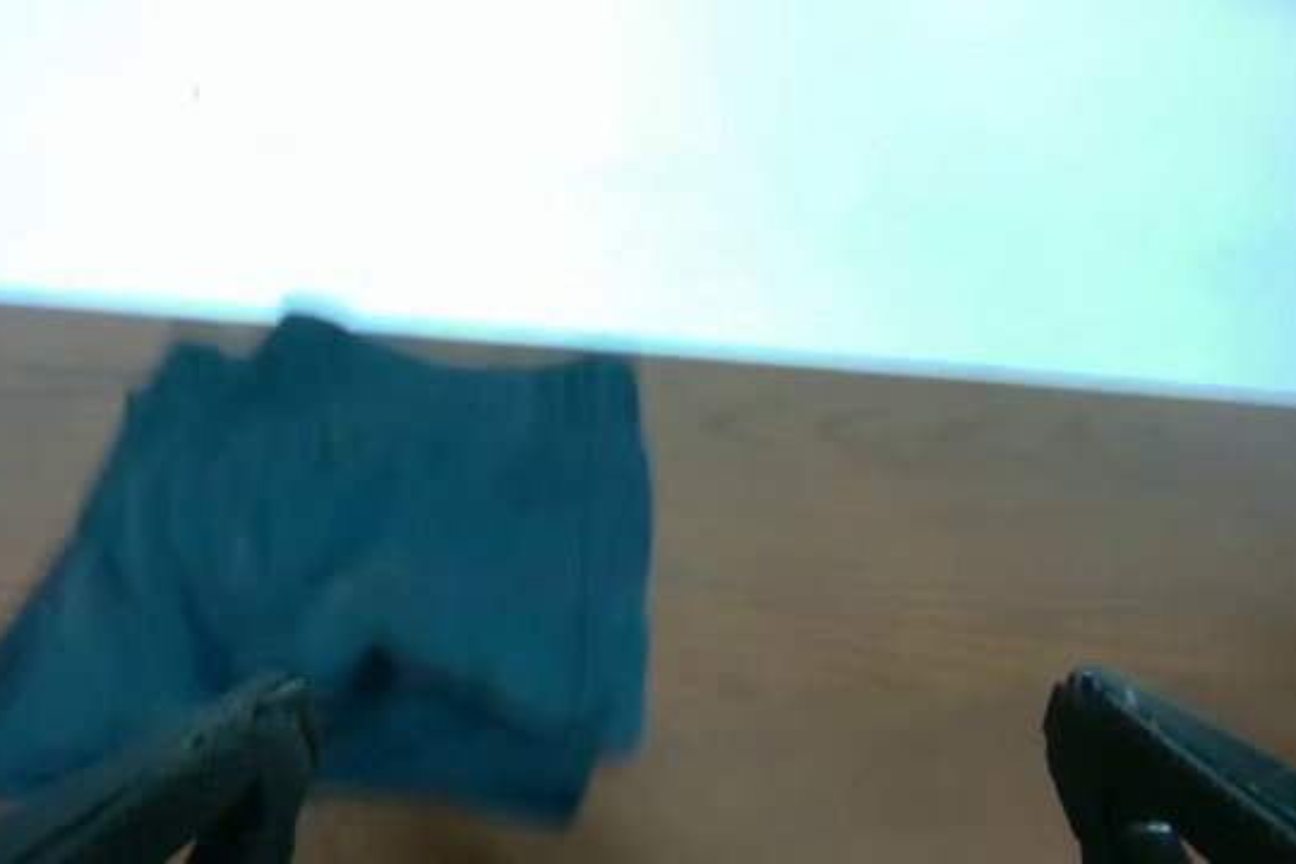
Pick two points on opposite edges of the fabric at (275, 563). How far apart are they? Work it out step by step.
Actual size ≈ 24.3 cm
Endpoints: (58, 554), (643, 579)
Size in the image = √((643 − 58)² + (579 − 554)²) = 586 px
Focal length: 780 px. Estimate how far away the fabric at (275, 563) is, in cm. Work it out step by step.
Distance = focal length × actual size ÷ size in the image = 780 × 24.3 ÷ 586 = 32.3 cm
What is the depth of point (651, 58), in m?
0.55
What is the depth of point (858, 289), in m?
0.68
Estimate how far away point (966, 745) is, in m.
0.39
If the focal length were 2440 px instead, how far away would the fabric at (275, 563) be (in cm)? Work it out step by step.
Distance = focal length × actual size ÷ size in the image = 2440 × 24.3 ÷ 586 = 101.2 cm
